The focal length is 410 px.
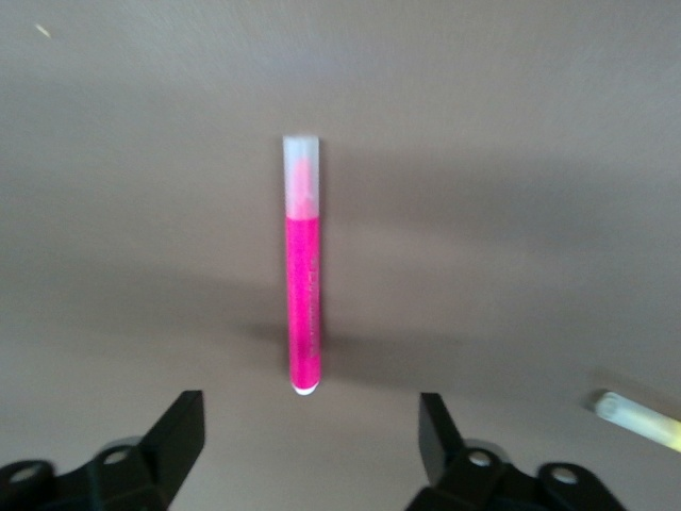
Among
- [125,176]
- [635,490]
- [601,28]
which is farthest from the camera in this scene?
[635,490]

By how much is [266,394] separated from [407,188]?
0.138 metres

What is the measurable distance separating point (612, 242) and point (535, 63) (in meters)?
0.089

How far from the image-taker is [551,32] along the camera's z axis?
16.2 cm

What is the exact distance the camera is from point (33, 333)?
22.9cm

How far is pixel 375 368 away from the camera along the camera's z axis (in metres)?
0.222

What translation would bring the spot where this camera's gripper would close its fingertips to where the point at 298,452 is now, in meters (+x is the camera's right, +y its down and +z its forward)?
(-0.016, 0.058, 0.083)

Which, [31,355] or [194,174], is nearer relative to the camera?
[194,174]

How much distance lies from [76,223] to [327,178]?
128 mm

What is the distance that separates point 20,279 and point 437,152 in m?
0.224

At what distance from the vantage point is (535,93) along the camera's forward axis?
0.557 ft

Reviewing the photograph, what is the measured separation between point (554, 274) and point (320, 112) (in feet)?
0.437

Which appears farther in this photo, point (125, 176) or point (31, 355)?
point (31, 355)

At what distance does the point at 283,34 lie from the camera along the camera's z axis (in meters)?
0.168

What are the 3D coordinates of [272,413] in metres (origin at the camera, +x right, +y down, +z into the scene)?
(-0.041, 0.090, 0.237)

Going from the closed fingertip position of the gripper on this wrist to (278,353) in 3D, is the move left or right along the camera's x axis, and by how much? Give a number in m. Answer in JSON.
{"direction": "left", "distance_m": 0.024}

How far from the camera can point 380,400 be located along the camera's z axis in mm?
229

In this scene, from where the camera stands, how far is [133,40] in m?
0.173

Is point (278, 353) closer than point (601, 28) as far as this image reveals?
No

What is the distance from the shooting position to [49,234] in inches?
8.13

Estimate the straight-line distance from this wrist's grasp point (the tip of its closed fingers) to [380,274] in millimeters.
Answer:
71

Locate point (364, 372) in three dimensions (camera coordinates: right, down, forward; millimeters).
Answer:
(12, 62, 223)

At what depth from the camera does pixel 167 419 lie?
0.422ft

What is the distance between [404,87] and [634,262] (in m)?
0.135

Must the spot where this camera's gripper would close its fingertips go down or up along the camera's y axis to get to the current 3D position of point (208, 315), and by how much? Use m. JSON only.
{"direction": "up", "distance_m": 0.029}

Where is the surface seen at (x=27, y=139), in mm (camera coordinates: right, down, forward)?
(-148, -55, 191)

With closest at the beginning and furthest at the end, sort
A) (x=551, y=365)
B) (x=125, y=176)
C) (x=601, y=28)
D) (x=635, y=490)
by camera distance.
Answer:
(x=601, y=28) → (x=125, y=176) → (x=551, y=365) → (x=635, y=490)
